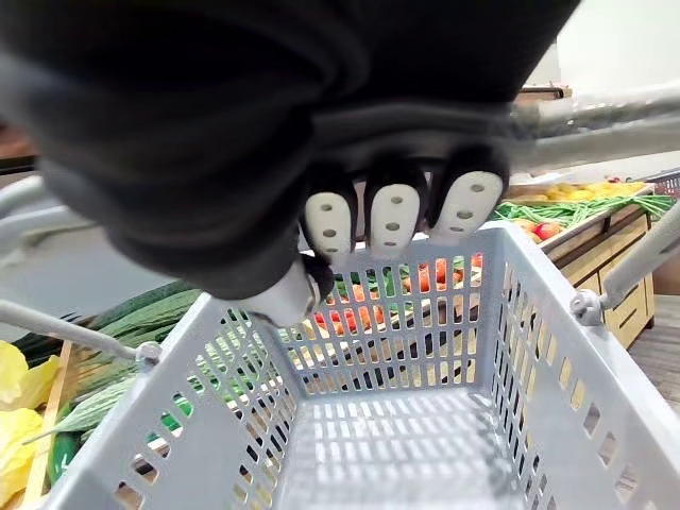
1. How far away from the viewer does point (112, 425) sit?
149 mm
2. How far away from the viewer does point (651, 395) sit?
95 mm
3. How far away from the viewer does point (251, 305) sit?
96 mm
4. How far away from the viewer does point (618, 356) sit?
114 mm
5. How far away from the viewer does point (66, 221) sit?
75 mm
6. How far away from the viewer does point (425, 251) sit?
278 mm
